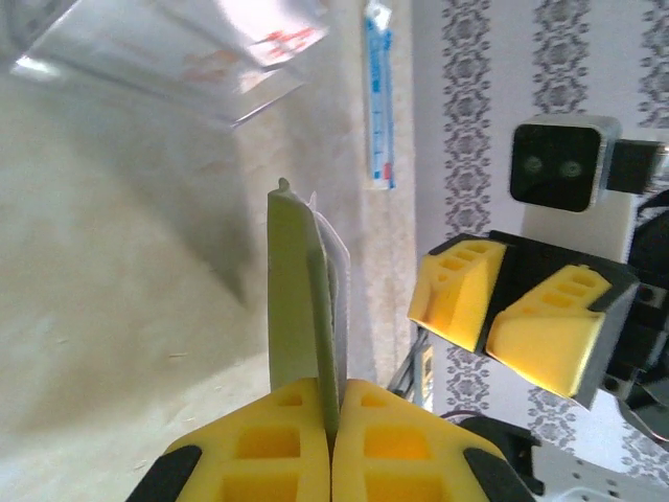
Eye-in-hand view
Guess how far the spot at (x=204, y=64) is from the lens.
149 millimeters
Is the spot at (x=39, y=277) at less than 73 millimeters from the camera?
No
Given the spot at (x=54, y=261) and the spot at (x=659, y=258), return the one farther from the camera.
The spot at (x=659, y=258)
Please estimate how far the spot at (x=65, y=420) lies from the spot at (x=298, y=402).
94 millimeters
